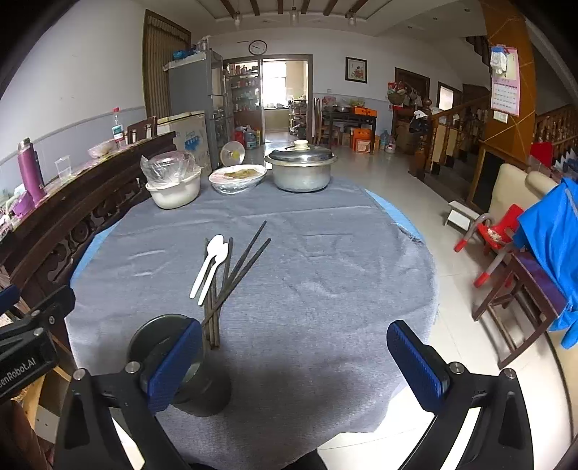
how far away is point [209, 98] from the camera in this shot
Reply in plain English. Somewhere near 2.21 meters.
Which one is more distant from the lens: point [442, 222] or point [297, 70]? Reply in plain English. That's point [297, 70].
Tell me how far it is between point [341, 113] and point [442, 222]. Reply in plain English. Somewhere around 2.88 meters.
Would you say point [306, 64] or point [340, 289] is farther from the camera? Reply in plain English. That's point [306, 64].
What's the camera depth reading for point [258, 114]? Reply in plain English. About 3.89 meters from the camera.
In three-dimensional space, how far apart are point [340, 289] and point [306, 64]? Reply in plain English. About 4.85 meters, straight-line.
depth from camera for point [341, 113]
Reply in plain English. Approximately 3.40 meters.
